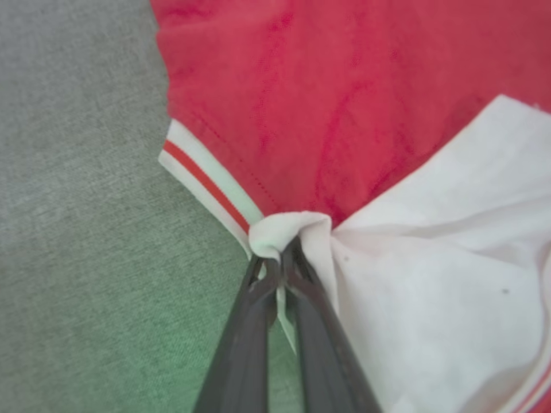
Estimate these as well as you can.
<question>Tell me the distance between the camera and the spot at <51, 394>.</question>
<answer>About 109 millimeters.</answer>
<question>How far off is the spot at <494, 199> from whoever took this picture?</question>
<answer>The spot at <494, 199> sits about 107 millimeters away.</answer>
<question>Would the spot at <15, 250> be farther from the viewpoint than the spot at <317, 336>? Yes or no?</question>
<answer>Yes</answer>
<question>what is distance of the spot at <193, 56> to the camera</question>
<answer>Roughly 114 millimeters.</answer>
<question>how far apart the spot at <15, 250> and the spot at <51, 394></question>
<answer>It's about 59 millimeters.</answer>
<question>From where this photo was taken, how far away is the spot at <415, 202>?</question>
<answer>Its depth is about 104 millimeters.</answer>
